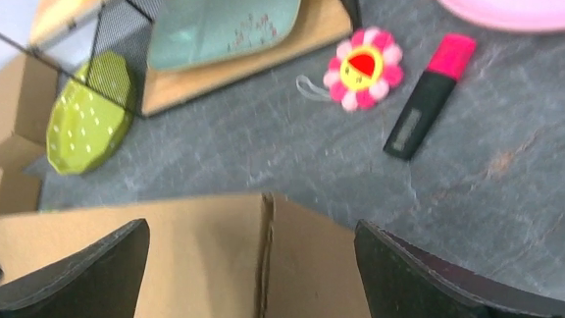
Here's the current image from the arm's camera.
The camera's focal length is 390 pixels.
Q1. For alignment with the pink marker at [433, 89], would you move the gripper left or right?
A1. right

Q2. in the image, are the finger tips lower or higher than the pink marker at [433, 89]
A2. lower

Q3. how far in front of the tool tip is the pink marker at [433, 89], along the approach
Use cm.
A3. 15.8 centimetres

